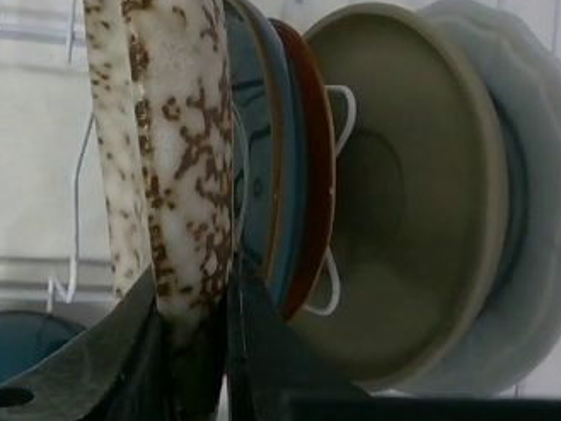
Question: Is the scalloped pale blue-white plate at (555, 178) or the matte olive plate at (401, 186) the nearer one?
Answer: the scalloped pale blue-white plate

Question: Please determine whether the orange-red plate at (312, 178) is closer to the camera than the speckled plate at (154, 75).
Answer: no

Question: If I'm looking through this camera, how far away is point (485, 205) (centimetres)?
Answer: 20.2 cm

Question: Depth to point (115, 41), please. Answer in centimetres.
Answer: 18.6 cm

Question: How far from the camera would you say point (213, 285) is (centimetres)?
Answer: 11.7 cm

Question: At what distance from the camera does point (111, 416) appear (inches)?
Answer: 2.7 in

